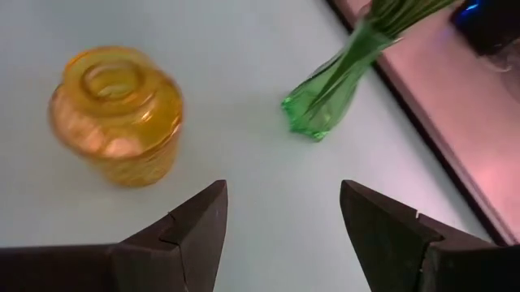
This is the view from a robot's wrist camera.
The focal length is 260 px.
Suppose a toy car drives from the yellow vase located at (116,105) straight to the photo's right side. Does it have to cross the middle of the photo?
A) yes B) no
A
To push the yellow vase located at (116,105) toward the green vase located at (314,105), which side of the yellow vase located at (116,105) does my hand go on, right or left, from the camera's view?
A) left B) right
A
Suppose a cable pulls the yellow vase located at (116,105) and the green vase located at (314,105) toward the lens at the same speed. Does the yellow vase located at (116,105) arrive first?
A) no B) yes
B
